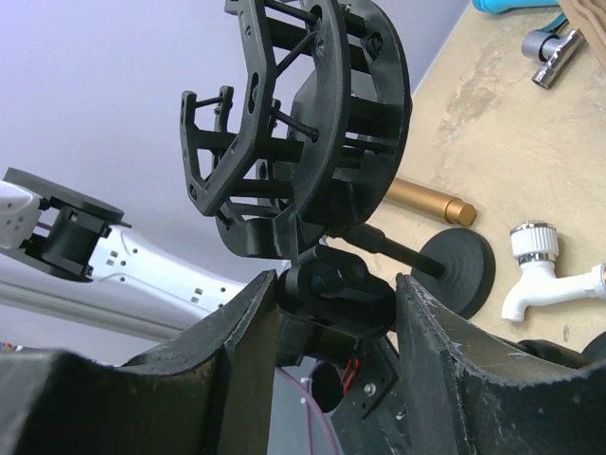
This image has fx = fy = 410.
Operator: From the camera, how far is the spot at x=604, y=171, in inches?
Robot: Estimated at 13.0 in.
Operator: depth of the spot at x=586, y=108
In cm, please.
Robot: Roughly 36.9 cm from the viewpoint.
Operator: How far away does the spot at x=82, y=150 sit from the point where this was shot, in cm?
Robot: Close to 64.3 cm.
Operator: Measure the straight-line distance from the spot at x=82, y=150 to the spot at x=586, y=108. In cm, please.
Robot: approx 65.7 cm
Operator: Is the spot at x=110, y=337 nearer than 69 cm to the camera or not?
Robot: No
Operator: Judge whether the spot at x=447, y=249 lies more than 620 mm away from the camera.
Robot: No
